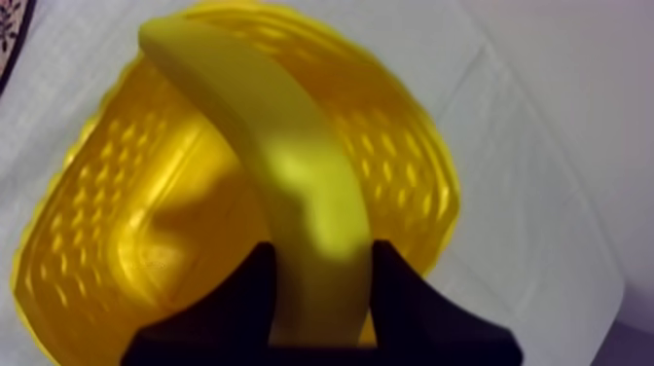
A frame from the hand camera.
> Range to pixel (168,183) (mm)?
roughly 235mm
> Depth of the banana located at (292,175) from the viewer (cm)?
roughly 12cm
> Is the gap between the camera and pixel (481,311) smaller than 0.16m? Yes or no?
no
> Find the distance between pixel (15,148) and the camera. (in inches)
roughly 8in
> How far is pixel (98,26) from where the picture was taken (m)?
roughly 0.21m
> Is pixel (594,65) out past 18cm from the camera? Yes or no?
yes
